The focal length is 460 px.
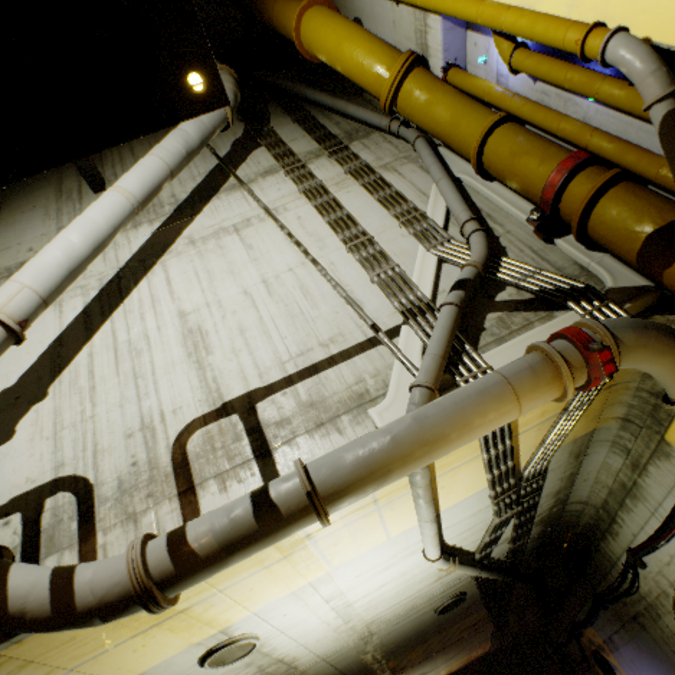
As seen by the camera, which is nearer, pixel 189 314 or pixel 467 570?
pixel 189 314

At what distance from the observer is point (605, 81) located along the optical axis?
16.3ft

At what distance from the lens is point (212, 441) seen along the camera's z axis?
16.8ft

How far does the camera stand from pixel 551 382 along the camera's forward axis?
4.10 m

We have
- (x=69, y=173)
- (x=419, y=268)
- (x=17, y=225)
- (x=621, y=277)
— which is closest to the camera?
(x=621, y=277)

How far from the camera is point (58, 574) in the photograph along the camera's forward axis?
3732 millimetres

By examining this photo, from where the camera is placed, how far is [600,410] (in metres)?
6.30

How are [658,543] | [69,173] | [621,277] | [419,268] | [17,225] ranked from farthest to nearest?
1. [69,173]
2. [17,225]
3. [658,543]
4. [419,268]
5. [621,277]

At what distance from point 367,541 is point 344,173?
20.7 ft

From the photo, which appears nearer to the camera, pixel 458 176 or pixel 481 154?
pixel 481 154

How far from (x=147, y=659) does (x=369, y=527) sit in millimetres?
3194

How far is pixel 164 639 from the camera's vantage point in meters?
5.41

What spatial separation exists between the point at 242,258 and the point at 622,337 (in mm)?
5476

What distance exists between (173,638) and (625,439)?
6.86 m

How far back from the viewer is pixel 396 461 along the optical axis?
3893 millimetres

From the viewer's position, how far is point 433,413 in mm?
4031

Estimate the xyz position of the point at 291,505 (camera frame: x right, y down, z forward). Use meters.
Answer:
(-0.38, 1.42, 3.77)

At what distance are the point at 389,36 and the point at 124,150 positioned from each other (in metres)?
6.83

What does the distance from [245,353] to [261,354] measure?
23 cm

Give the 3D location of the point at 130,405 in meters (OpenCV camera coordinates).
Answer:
(-2.53, 0.86, 5.79)

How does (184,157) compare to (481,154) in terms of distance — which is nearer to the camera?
(481,154)

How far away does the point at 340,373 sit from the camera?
17.7ft

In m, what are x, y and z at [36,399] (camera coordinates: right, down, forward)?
(-3.91, 0.84, 6.24)
